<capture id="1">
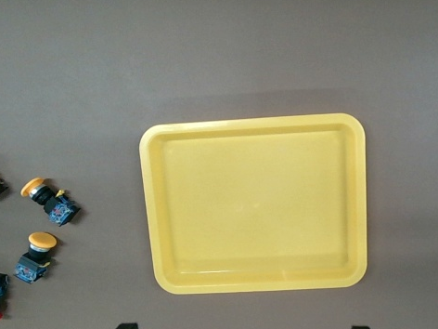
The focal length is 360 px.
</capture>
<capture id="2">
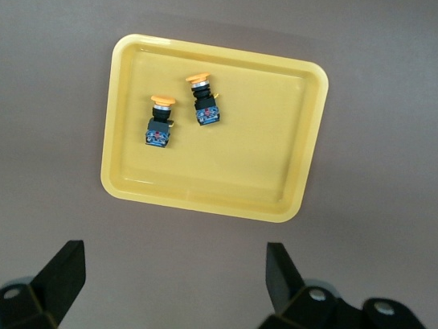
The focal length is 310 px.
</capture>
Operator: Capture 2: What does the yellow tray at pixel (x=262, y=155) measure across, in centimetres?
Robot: 33.5 cm
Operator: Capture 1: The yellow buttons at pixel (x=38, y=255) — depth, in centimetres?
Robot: 57.1 cm
